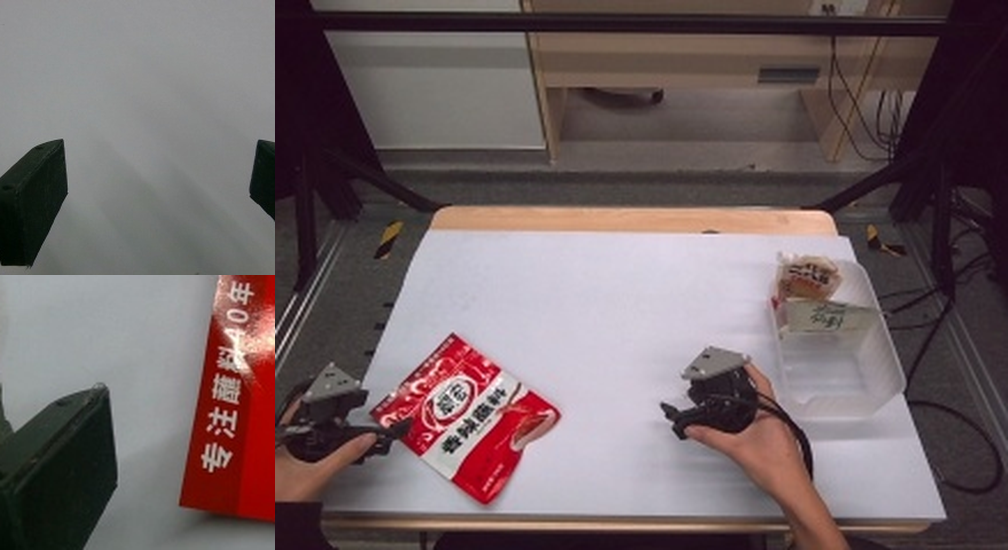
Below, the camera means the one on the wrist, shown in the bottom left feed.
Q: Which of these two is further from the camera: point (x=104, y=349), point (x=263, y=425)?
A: point (x=104, y=349)
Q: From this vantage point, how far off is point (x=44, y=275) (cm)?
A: 15.6 cm
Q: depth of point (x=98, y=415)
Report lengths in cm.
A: 9.1 cm
